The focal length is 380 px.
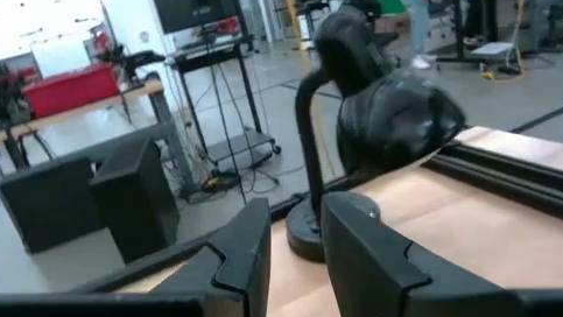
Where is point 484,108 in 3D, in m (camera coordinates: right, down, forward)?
(1.586, -0.391, 3.042)

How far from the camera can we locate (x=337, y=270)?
93mm

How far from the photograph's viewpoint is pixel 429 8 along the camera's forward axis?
4274 mm

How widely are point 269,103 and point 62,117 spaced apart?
2708 millimetres

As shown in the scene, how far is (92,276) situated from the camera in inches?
80.70

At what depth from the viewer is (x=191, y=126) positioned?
3333 mm

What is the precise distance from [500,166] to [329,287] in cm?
32.6

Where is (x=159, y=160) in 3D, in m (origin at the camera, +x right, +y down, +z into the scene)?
(-0.779, 0.011, 2.353)

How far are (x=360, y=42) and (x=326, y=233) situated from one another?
29.1 cm

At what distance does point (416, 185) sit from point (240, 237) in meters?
0.55

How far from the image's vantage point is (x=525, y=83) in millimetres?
3370

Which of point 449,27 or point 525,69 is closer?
point 525,69

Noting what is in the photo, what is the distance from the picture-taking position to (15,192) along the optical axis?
227.9 cm

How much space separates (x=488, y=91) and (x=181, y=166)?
8.824 ft

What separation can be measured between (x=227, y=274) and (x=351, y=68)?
1.064 feet

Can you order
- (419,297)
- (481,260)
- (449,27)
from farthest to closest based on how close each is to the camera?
1. (449,27)
2. (481,260)
3. (419,297)

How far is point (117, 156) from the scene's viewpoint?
2092 millimetres

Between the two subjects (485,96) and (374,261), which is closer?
(374,261)

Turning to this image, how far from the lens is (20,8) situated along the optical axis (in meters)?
3.58

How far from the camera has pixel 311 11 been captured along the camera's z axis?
19.150ft

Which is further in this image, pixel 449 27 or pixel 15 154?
pixel 449 27

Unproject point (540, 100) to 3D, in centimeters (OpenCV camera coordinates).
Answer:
(195.9, -44.1, 295.8)

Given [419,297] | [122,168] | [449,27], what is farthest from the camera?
[449,27]
